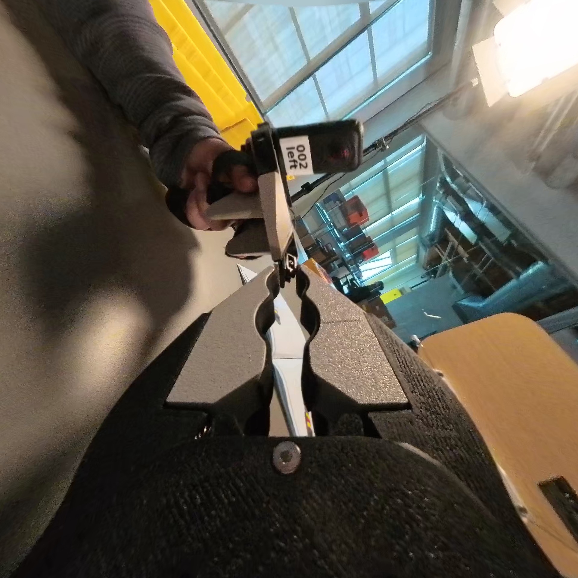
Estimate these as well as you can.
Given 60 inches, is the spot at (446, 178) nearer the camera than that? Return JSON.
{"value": false}
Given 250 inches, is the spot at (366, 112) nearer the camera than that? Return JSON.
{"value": true}
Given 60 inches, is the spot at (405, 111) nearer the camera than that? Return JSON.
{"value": false}
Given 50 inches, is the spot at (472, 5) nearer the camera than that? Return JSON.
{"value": false}
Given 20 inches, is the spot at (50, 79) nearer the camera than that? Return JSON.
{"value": true}
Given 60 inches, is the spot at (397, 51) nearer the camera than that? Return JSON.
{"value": false}
